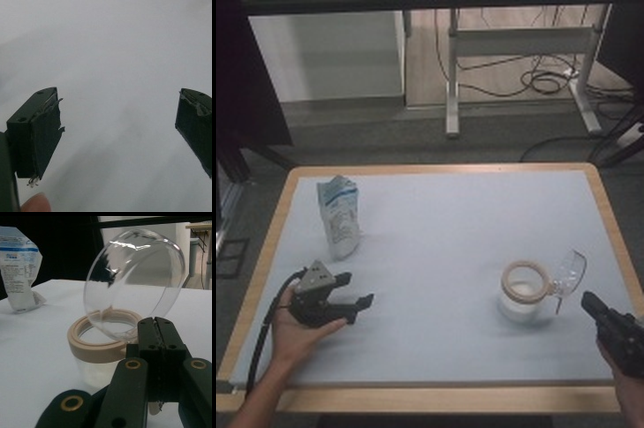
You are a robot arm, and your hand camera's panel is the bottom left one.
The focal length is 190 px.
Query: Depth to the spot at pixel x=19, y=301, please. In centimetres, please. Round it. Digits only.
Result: 50
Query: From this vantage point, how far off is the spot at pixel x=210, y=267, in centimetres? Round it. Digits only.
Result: 152
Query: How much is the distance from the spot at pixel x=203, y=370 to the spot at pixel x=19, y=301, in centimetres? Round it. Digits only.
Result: 50
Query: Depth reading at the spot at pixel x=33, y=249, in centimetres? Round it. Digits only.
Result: 48
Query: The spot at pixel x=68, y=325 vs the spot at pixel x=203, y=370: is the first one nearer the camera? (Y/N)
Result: N.
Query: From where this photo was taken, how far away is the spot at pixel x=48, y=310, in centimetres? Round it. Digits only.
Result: 50
